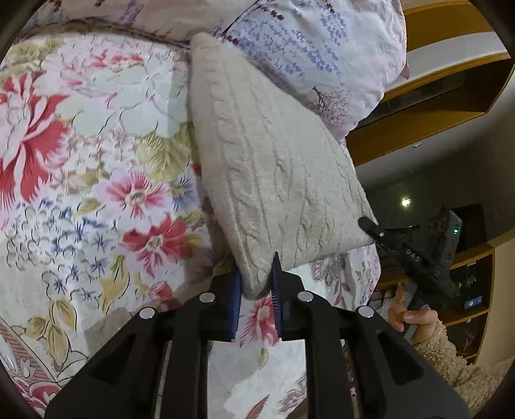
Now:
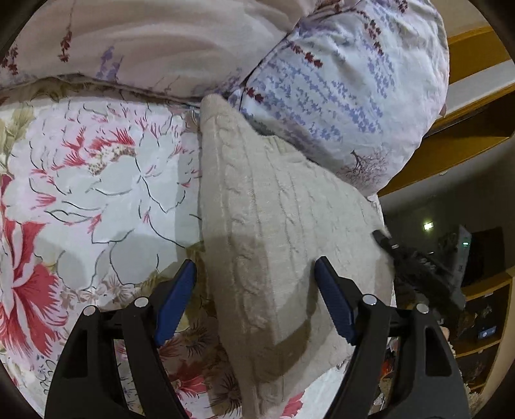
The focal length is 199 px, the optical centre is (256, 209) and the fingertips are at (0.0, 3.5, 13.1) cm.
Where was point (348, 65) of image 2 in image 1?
[304, 18]
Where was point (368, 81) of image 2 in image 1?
[322, 31]
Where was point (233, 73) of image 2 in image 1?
[217, 23]
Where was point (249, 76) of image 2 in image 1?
[228, 28]
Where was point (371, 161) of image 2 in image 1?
[333, 99]
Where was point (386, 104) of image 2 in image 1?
[340, 50]
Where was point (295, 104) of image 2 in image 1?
[263, 45]
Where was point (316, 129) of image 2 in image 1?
[281, 65]
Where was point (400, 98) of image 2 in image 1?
[354, 47]
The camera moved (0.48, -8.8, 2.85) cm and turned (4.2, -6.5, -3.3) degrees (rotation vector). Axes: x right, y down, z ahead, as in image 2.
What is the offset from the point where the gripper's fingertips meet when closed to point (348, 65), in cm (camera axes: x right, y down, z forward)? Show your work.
Match in image 1: (304, 18)
Lens distortion: too large to triangulate
Depth ≈ 14.1 cm
Right of the camera ≈ 9.1 cm
Down from the camera ≈ -14.2 cm
Offset = (right, down, depth) - fingertips = (9.1, -14.2, 14.1) - (0.0, 3.5, 13.1) = (9.1, -17.7, 1.0) cm
Between the fingers? no
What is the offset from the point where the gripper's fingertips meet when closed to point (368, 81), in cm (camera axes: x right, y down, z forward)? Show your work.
Match in image 1: (322, 31)
Lens distortion: too large to triangulate
Depth ≈ 15.4 cm
Right of the camera ≈ 11.9 cm
Down from the camera ≈ -13.7 cm
Offset = (right, down, depth) - fingertips = (11.9, -13.7, 15.4) - (0.0, 3.5, 13.1) = (11.9, -17.2, 2.3) cm
Between the fingers? no
